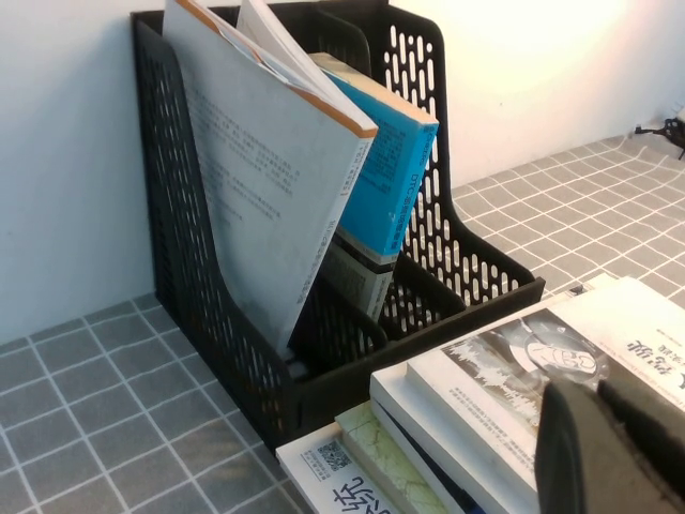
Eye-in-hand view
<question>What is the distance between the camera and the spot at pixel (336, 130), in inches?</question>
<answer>The camera is 15.1 inches from the spot at pixel (336, 130).</answer>
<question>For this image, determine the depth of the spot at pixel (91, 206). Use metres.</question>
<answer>Estimated at 0.580 metres.</answer>
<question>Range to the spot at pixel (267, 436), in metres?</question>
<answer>Estimated at 0.519 metres.</answer>
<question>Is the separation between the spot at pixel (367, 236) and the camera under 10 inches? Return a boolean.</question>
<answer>false</answer>
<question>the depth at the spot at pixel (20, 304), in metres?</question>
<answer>It's 0.584 metres away.</answer>
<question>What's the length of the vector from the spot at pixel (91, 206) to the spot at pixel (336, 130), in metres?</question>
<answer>~0.296 metres</answer>
